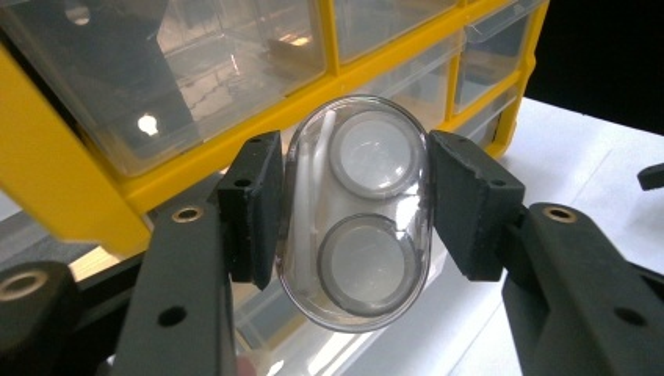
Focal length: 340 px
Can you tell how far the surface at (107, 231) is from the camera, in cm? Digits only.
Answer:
13.0
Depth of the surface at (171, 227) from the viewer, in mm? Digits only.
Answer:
73
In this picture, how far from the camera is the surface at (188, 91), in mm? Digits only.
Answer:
141
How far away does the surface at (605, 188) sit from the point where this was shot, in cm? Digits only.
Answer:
37.9
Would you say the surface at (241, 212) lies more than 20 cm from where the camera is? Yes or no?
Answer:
no
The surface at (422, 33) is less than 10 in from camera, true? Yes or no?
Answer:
yes
